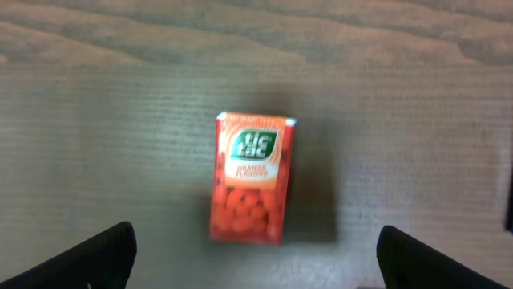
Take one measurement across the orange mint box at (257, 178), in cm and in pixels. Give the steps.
Actual size ≈ 3.4 cm
Opposite edges: (214, 175), (287, 181)
Size in pixels = √((287 − 214)² + (181 − 175)²) = 73 px
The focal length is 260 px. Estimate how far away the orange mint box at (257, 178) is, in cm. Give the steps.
Distance from the camera = focal length × actual size ÷ size in pixels = 260 × 3.4 ÷ 73 = 12.1 cm
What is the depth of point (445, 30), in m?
0.14
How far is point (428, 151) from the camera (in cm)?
14.1
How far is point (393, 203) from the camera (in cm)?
14.2
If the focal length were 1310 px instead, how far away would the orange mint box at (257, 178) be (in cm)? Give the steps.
Distance from the camera = focal length × actual size ÷ size in pixels = 1310 × 3.4 ÷ 73 = 61.0 cm
